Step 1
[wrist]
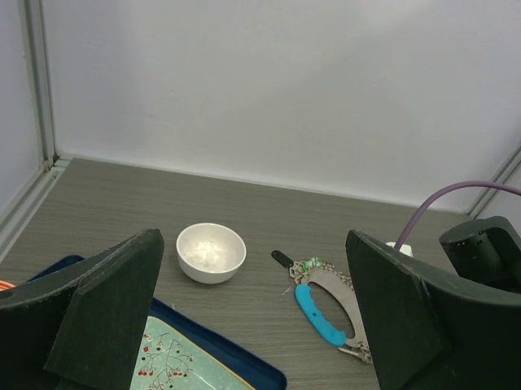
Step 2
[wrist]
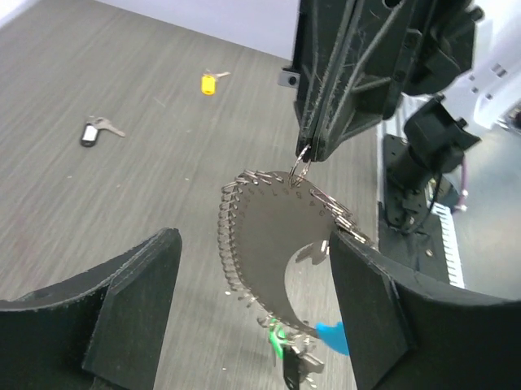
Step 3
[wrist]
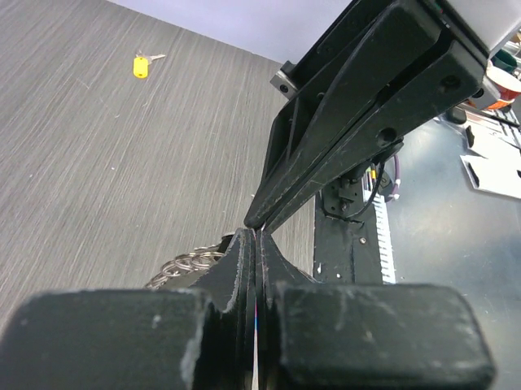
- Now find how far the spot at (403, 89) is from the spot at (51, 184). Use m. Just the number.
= 0.400
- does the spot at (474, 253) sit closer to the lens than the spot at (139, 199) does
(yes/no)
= no
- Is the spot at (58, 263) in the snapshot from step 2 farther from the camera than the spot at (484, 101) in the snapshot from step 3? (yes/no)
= yes
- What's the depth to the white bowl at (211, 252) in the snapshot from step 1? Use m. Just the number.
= 0.540
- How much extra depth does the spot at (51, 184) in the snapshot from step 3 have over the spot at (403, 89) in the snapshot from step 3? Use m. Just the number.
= 0.245
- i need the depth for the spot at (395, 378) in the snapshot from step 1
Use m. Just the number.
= 0.099
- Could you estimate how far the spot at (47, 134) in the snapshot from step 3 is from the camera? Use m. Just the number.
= 0.415
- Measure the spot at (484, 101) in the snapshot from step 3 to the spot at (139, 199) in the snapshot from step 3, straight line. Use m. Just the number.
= 0.369
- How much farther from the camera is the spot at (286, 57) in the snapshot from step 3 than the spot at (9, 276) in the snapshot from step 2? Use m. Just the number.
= 0.356
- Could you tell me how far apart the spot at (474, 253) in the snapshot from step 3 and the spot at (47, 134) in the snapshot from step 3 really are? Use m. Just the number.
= 0.672
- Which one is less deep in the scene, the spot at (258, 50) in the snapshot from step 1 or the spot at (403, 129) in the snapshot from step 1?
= spot at (258, 50) in the snapshot from step 1
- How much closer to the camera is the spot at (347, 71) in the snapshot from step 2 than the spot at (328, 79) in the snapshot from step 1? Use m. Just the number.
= 0.562
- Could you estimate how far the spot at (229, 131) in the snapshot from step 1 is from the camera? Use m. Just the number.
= 0.738
